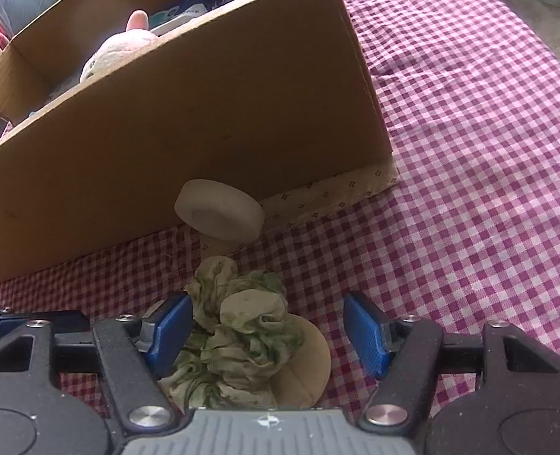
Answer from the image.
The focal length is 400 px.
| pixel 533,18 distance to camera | 814 mm |
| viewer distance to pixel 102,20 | 380 mm |
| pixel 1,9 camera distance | 1462 mm |
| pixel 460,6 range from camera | 260 mm |
